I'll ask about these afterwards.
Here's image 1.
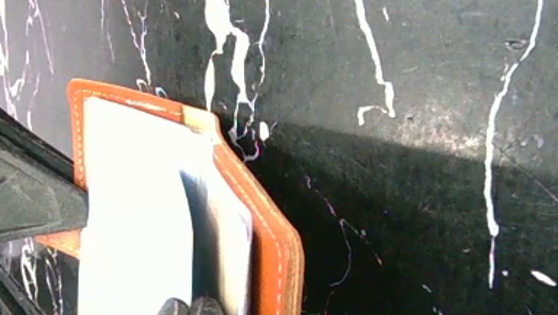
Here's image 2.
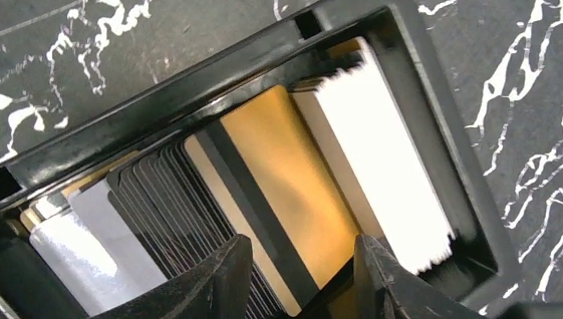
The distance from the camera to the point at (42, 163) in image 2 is 12 cm.
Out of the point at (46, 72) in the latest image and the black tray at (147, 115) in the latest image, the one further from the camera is the point at (46, 72) in the latest image.
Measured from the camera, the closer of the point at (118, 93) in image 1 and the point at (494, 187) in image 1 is the point at (494, 187) in image 1.
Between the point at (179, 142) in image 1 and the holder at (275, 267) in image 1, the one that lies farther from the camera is the point at (179, 142) in image 1.
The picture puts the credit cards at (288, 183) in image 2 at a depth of 18 cm.
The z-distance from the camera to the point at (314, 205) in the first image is 16 cm.
